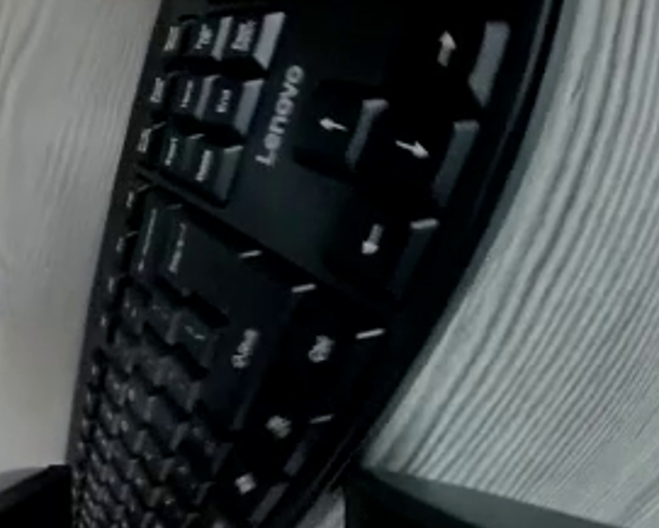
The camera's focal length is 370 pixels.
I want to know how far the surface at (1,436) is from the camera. 0.142 m
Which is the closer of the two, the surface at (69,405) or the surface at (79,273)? the surface at (79,273)
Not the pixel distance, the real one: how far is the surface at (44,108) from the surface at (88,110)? 0.018 m
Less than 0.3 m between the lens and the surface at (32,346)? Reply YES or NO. YES
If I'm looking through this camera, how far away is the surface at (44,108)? 0.107 m
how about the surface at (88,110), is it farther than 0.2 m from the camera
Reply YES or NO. NO
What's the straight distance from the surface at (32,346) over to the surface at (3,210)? 0.076 m
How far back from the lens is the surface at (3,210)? 0.109 m
